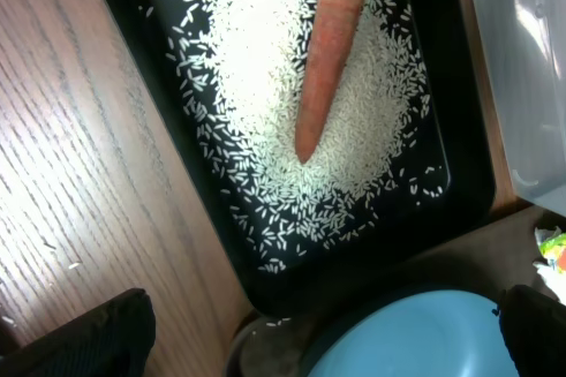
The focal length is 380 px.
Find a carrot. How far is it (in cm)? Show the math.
Location: (340, 0)
Edges: (308, 60), (343, 66)
Apparent span = √((343 - 308)² + (66 - 60)²) = 36 px
Actual span ≈ 2.2 cm
Distance = focal length × actual span / apparent span = 380 × 2.2 / 36 = 23.2 cm
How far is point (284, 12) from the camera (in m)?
0.232
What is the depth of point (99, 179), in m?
0.227
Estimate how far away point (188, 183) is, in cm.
24.3
